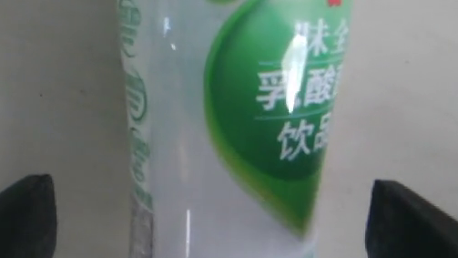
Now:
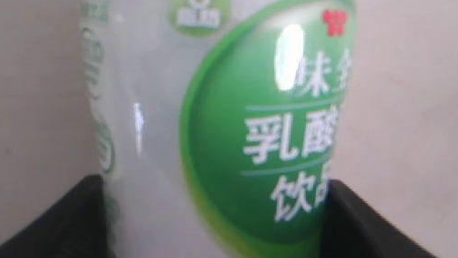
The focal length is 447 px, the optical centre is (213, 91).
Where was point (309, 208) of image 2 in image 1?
moved
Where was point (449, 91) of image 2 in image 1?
[373, 104]
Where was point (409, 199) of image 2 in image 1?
hidden
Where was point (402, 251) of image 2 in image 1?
on the gripper
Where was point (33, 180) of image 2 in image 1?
out of view
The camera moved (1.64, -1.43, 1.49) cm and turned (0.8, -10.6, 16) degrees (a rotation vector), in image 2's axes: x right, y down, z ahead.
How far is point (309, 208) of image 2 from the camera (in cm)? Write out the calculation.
Match in image 1: it moved, so can't triangulate
Depth by eye ≈ 9.3 cm
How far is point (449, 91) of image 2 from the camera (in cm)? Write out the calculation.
Match in image 1: (373, 104)
Lens distortion: small
Without the rotation = (373, 104) rotated by (-0.8, 10.6, -16) degrees = (471, 51)
Shift in y = 51 - 91 = -40 px
Pixels from centre = 51 - 91 = -40 px
Depth = (focal length × move down - pixels from centre × move ahead) / shift = (447 × (-1.43) - (-40) × 1.49) / (-40) = (-639.21 - (-59.6)) / (-40) = -579.61 / (-40) = 14.5 cm
